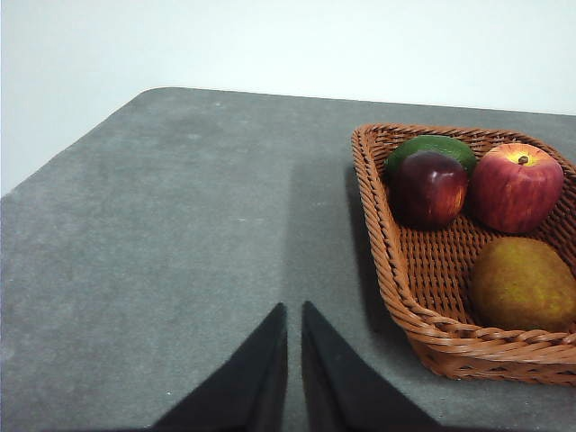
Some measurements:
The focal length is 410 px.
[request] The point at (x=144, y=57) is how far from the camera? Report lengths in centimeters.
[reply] 67.4 centimeters
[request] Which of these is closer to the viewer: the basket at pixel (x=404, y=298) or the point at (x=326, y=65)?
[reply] the basket at pixel (x=404, y=298)
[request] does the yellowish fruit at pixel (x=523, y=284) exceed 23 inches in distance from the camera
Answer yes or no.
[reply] no
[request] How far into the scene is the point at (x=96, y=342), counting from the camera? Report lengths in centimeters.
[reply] 25.0 centimeters
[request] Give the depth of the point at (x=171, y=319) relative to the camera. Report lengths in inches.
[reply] 10.6 inches
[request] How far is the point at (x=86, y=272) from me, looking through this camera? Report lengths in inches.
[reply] 11.9 inches
